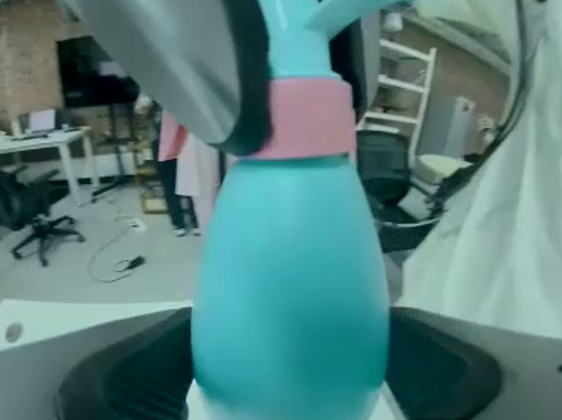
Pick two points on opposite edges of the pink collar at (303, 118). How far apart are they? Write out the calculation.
Physical span ≈ 1.7 cm
Endpoints: (303, 78), (303, 157)
Span in pixels = 157 − 78 = 79 px
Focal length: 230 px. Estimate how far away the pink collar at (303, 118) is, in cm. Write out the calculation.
Distance = focal length × physical span / span in pixels = 230 × 1.7 / 79 = 4.9 cm
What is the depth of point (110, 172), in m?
2.492
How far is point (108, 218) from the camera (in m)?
1.927
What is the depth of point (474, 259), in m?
0.210
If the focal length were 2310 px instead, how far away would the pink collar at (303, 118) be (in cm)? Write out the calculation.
Distance = focal length × physical span / span in pixels = 2310 × 1.7 / 79 = 49.7 cm
